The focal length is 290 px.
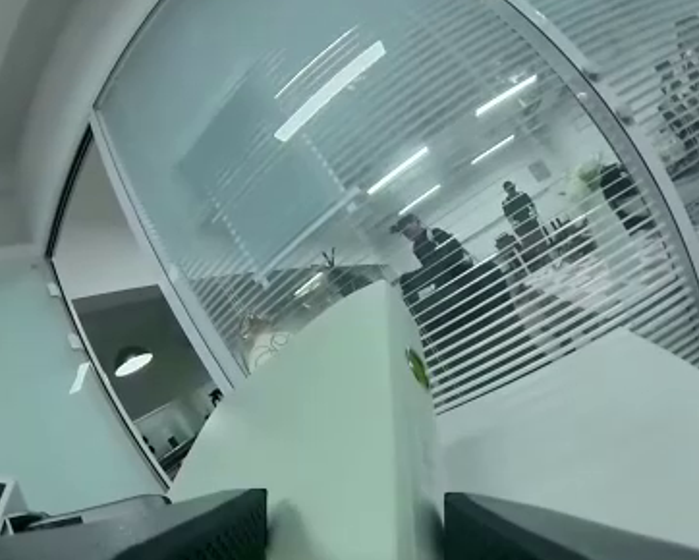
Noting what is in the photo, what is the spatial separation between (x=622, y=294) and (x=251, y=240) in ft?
2.58

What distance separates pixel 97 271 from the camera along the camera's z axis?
160.9 centimetres

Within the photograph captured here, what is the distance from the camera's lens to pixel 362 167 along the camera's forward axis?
592 mm

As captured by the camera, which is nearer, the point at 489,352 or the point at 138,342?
the point at 489,352

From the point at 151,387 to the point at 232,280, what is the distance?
297.1 centimetres

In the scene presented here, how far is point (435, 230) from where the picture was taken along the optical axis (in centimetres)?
55.0

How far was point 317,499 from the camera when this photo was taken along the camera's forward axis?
0.258 ft

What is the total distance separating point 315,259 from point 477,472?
507 millimetres

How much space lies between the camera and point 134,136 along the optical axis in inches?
33.31

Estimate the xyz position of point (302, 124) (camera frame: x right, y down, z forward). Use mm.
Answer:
(-101, -342, 629)

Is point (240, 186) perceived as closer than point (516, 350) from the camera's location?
No

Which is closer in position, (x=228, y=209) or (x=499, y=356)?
(x=499, y=356)

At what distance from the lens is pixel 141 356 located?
265.9 centimetres

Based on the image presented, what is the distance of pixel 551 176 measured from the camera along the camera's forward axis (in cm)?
46.6

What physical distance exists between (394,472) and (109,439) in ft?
5.41

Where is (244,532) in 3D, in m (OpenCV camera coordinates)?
(-0.032, 0.070, 0.061)

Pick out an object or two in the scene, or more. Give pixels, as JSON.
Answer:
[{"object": "panel", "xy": [348, 441]}]

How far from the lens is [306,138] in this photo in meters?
0.63
